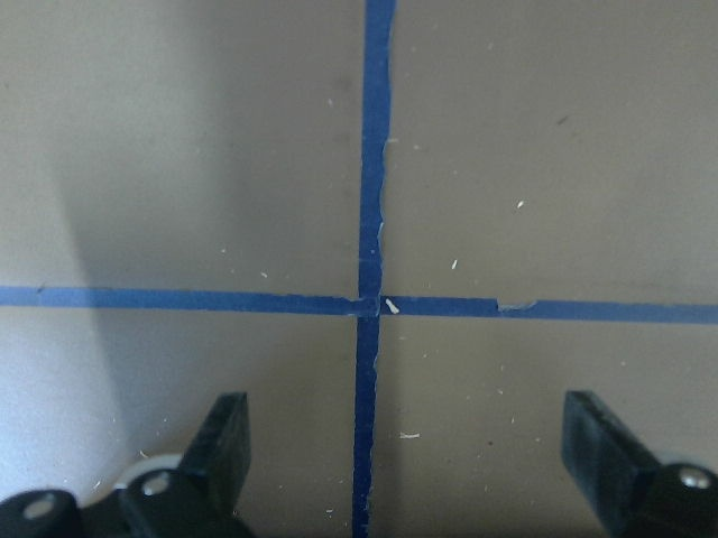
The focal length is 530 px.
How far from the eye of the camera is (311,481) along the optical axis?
280 millimetres

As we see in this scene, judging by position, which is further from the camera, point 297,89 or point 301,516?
point 301,516

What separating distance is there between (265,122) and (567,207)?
0.12 m

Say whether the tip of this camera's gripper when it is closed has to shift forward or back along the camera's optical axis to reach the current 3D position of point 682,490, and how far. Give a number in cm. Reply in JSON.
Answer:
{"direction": "back", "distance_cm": 6.7}

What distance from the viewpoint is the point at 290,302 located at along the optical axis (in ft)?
0.74

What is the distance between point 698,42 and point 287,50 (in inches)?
5.32

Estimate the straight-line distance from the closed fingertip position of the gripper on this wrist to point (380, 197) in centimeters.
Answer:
7.7

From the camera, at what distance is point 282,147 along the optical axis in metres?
0.19

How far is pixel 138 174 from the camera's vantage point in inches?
7.79

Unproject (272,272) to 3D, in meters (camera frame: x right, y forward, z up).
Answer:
(-0.040, 0.218, -0.002)

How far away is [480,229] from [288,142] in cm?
8.0

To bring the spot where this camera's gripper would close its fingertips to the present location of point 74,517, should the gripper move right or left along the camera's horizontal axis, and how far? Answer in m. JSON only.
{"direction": "left", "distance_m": 0.064}

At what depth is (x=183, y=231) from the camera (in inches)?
8.23

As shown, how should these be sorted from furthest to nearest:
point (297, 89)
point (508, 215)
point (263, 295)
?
point (263, 295)
point (508, 215)
point (297, 89)

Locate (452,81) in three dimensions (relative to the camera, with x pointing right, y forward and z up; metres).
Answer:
(0.029, 0.179, 0.064)

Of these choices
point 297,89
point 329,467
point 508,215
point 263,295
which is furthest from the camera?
point 329,467

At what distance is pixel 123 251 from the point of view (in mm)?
214

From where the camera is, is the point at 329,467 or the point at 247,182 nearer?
the point at 247,182

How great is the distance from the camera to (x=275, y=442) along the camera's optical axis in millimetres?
266

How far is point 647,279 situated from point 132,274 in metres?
0.21

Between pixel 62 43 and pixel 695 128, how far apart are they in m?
0.22

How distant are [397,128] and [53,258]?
15.1 cm

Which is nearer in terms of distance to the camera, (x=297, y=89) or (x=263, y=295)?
(x=297, y=89)

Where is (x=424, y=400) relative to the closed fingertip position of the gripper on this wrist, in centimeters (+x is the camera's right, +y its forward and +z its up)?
(1.6, 9.2, -2.5)

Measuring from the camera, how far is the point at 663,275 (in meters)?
0.21

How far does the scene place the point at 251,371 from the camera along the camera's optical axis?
244mm

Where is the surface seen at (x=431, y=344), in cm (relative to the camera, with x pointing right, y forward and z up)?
(2.8, 23.4, -3.4)
